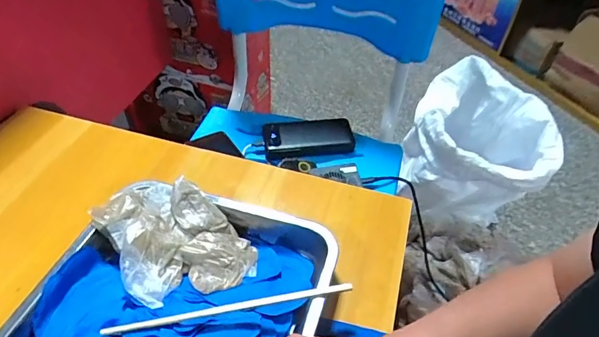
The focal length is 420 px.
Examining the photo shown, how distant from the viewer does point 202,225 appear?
0.458 meters

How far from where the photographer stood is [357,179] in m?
0.683

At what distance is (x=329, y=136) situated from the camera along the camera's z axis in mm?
790

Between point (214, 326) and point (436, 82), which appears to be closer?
point (214, 326)

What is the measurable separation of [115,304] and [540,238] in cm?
143.7

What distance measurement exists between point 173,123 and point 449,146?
929 mm

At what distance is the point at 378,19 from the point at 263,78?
64.4 cm

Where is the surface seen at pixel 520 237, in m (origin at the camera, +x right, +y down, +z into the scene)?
(0.744, 0.232, 1.400)

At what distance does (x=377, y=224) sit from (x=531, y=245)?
1077 mm

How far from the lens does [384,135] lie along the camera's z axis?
179.9 cm

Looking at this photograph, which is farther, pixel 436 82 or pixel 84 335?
pixel 436 82

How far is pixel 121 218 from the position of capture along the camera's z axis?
457mm

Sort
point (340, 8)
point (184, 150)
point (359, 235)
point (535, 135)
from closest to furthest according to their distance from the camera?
point (359, 235) → point (184, 150) → point (340, 8) → point (535, 135)

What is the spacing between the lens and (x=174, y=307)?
0.396 metres

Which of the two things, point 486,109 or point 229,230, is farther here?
point 486,109

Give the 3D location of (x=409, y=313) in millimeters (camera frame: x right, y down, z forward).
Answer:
(239, 313, 901)

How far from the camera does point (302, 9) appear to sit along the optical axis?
0.856 metres

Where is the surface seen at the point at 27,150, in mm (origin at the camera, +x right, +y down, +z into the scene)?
(-436, -29, 667)

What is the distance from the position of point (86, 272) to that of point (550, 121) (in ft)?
3.398

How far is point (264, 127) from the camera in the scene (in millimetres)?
789

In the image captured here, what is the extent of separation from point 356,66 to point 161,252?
7.992 feet

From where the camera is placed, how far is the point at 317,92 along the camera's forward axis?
204.0 centimetres

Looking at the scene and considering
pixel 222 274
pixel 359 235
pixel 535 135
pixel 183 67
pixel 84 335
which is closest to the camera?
pixel 84 335
